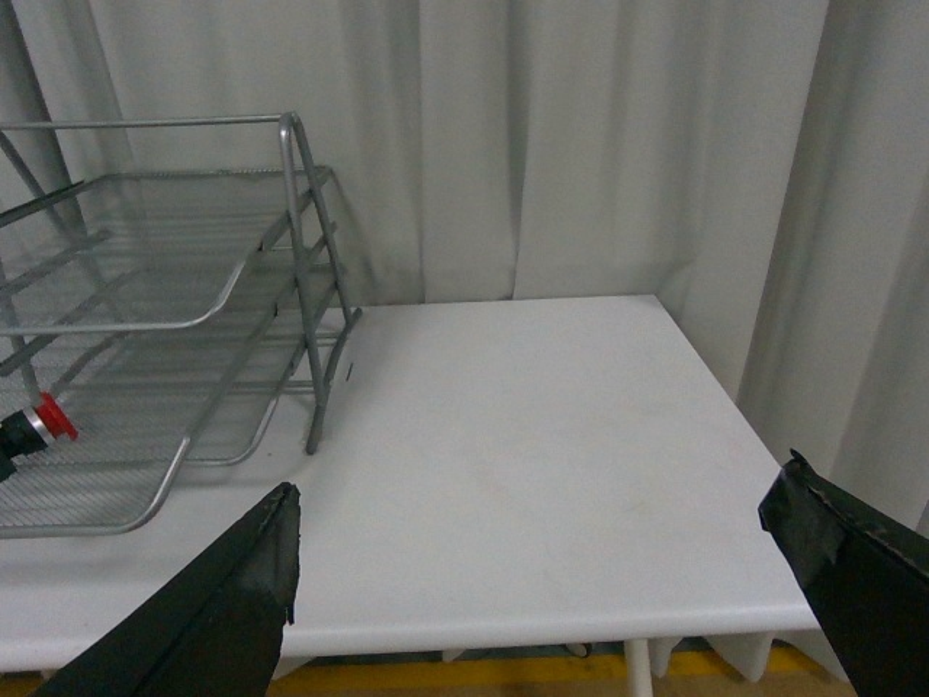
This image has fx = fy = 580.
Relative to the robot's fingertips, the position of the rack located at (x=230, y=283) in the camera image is higher.
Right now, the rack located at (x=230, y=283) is 36.6 cm from the gripper tips.
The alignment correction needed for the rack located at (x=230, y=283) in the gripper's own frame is 17.7 cm left and 9.3 cm down.
